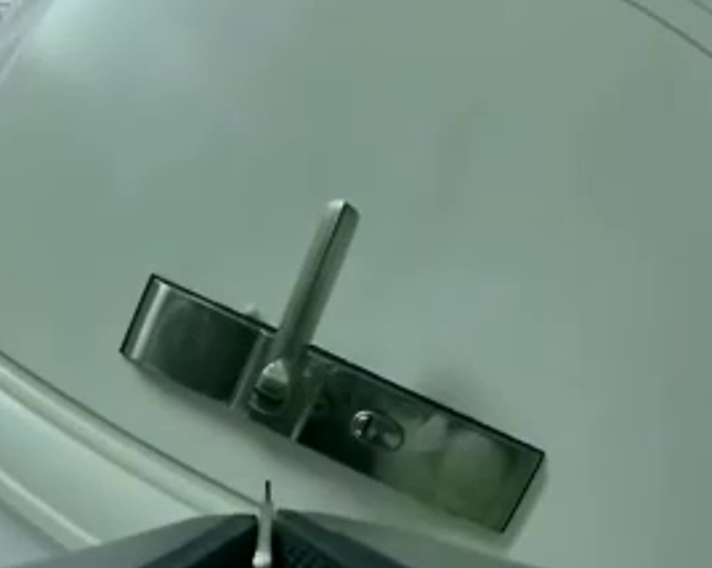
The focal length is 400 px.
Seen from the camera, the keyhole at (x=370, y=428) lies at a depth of twenty-seven centimetres.
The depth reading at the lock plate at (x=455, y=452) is twenty-seven centimetres.
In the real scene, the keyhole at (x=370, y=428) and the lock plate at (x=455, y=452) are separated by six centimetres, point to point.
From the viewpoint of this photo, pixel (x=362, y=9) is thirty-two centimetres away.
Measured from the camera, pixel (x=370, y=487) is twenty-seven centimetres away.
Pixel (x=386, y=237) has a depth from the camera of thirty centimetres.
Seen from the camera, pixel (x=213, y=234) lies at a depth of twenty-nine centimetres.
